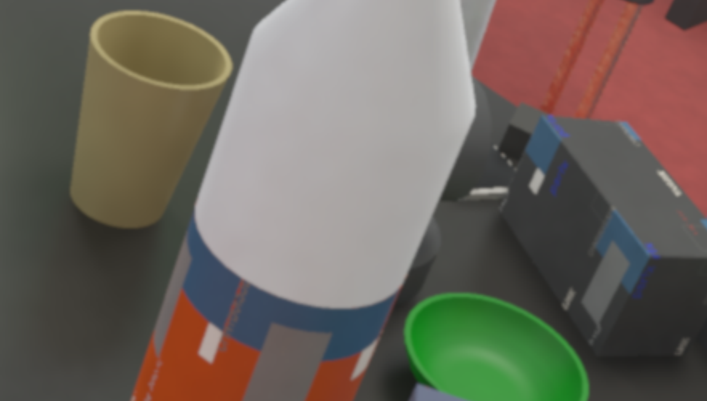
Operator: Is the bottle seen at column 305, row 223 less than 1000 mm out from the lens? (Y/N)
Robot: Y.
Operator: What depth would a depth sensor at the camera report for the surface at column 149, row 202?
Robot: The depth is 811 mm.
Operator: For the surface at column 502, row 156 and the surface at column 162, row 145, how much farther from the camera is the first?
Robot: About 221 mm.
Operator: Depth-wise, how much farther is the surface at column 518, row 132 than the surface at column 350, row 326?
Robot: Something like 447 mm.
